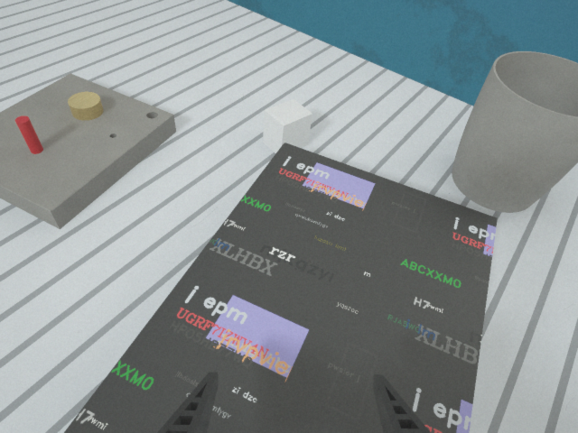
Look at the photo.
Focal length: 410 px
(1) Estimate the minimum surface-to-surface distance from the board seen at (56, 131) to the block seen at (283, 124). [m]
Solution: 0.078
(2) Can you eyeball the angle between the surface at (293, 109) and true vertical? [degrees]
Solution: 90
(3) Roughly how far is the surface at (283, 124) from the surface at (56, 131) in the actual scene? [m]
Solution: 0.179
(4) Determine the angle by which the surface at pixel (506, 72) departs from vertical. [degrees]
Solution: 1
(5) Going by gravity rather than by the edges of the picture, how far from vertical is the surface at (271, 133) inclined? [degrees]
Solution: 0
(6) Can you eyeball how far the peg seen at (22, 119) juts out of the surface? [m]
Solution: 0.028
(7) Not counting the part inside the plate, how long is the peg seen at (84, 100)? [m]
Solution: 0.011
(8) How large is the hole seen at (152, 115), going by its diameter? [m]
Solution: 0.009
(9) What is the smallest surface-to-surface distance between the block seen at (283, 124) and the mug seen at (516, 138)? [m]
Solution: 0.124
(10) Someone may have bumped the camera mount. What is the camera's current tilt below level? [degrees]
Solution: 49
